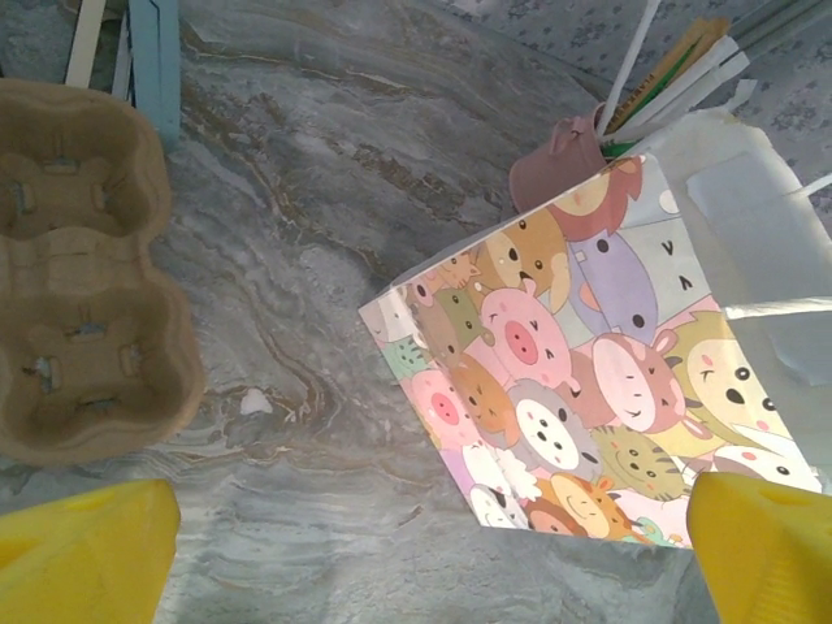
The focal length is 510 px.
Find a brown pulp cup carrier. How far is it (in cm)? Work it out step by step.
Position in the image: (102, 377)
Opposite edges: (102, 94), (102, 458)
Apparent size = 458 - 94 = 364 px
Actual size ≈ 21.1 cm
Depth = focal length × actual size / apparent size = 510 × 21.1 / 364 = 29.6 cm
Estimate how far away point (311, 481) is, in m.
0.36
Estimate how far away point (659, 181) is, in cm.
19.5
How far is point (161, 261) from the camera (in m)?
0.34
